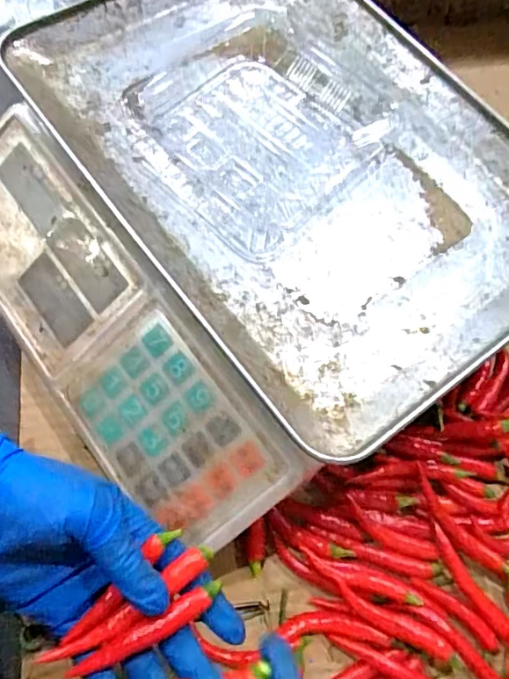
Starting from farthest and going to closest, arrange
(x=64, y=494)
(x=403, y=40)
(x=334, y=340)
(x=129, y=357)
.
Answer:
1. (x=403, y=40)
2. (x=129, y=357)
3. (x=334, y=340)
4. (x=64, y=494)

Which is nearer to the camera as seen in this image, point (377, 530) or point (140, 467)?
point (140, 467)

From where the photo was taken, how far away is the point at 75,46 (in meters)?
0.337

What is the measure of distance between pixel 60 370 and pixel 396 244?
22.1cm

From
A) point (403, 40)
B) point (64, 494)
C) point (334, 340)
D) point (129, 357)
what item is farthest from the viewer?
point (403, 40)

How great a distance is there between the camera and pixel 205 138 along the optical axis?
0.327 m

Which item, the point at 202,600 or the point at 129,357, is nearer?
the point at 202,600

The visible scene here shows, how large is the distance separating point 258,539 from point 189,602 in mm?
85

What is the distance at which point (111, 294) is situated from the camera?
12.87 inches

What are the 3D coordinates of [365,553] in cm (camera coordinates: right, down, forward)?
(6.8, 13.5, 33.5)

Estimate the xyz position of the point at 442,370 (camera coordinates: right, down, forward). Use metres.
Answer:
(0.096, 0.016, 0.282)

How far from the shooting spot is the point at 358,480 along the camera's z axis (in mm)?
347

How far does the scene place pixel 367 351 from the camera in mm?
287

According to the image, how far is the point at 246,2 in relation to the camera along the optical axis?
382 millimetres

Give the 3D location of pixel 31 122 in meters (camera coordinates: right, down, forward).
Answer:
(-0.152, -0.147, 0.348)

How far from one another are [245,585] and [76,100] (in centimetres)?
32.0

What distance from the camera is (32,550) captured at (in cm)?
22.4

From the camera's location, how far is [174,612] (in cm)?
24.2

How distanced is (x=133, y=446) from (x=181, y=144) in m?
0.187

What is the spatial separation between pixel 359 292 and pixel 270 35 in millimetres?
200

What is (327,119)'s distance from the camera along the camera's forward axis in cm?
34.8

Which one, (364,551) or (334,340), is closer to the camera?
(334,340)

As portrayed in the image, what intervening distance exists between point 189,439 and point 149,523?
2.21 inches
